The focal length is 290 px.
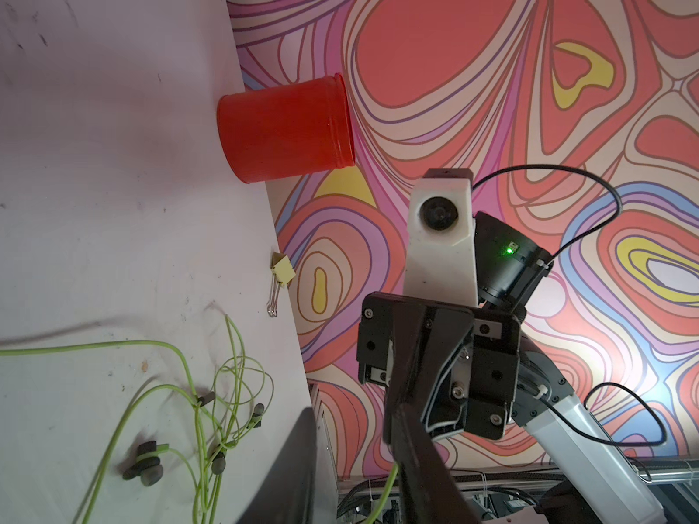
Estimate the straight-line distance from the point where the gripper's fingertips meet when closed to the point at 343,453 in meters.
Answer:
0.736

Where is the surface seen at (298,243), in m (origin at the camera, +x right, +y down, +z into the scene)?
(-0.099, -0.034, 0.574)

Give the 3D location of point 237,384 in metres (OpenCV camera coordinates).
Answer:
(-0.125, 0.128, 0.331)

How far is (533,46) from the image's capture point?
0.454 metres

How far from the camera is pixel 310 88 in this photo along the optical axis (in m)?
0.341

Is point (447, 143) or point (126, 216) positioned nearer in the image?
point (126, 216)

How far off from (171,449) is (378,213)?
42.8cm

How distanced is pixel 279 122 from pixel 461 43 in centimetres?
33.3

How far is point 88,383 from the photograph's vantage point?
173mm

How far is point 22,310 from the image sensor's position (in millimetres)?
146

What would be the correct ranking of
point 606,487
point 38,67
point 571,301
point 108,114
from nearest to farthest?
point 38,67, point 108,114, point 606,487, point 571,301

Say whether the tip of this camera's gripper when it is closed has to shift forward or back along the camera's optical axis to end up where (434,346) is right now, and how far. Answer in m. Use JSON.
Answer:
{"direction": "forward", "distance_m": 0.057}

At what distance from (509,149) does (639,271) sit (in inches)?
13.19

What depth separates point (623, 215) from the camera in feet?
1.675

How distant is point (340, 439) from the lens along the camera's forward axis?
0.708 meters

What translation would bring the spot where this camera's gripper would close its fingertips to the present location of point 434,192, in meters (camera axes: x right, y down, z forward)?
(0.048, -0.087, 0.074)

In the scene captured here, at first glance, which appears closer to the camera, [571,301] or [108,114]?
[108,114]

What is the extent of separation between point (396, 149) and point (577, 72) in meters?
0.306

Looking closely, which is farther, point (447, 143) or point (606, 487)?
point (447, 143)

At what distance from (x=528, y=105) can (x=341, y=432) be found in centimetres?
73.3

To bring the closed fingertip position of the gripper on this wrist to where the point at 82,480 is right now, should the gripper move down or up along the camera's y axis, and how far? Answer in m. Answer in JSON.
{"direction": "down", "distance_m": 0.063}

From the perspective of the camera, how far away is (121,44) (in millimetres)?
221

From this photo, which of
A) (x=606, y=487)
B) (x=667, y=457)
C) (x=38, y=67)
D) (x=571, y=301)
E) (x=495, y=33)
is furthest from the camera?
(x=667, y=457)

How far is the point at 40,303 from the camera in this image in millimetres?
154

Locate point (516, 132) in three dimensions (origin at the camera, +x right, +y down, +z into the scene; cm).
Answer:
(28.4, -20.6, 48.9)

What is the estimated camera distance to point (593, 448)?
0.278m

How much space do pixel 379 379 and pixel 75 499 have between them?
0.592 feet
